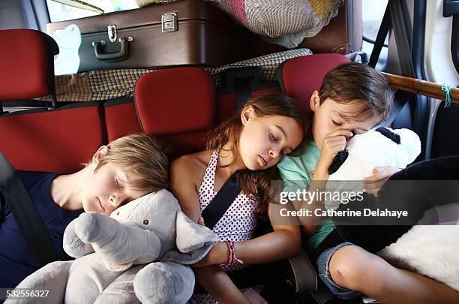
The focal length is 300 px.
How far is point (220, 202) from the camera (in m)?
1.090
